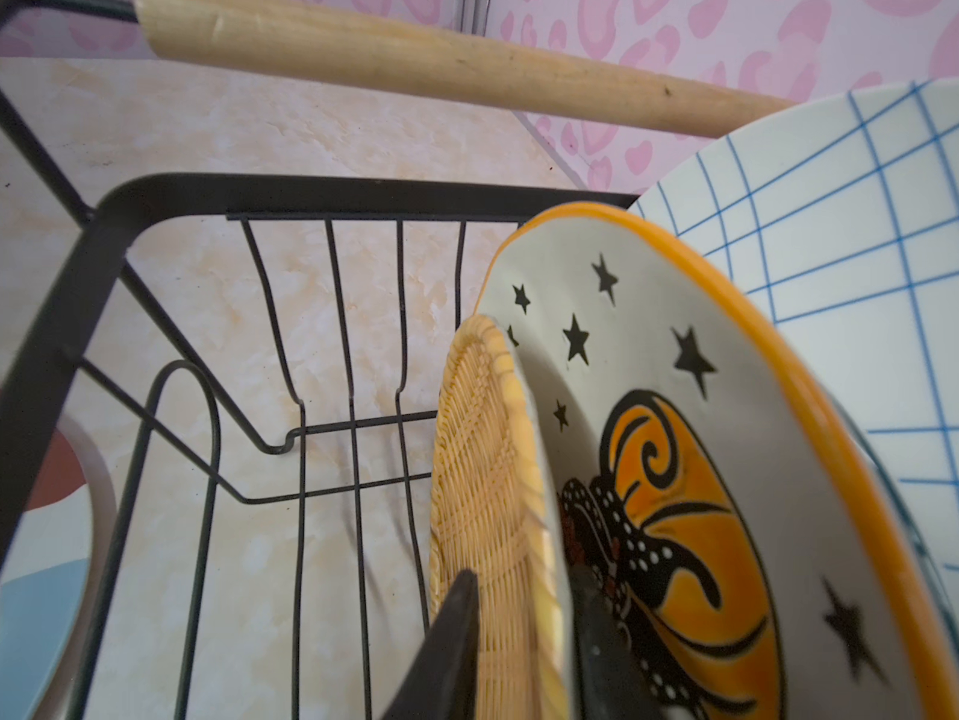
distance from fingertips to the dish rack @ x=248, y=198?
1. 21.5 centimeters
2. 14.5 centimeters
2
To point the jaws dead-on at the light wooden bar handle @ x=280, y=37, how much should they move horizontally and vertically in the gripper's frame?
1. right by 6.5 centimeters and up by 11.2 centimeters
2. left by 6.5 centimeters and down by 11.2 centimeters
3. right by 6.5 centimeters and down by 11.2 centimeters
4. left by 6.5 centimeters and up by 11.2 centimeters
4
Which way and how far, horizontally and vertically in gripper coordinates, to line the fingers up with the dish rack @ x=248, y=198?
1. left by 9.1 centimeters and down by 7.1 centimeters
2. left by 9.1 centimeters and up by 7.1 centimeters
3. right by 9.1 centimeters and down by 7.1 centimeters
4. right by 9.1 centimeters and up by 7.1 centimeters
2
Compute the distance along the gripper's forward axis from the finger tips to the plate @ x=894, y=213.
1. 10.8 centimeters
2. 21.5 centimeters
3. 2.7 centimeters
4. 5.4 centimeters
4
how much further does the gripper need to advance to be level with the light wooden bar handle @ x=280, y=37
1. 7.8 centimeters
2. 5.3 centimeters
1
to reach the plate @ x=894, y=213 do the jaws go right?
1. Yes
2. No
1
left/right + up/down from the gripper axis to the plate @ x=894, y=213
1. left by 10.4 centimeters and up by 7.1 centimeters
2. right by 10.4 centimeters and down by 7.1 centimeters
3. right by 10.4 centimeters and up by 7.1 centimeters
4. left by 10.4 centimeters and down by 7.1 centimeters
3
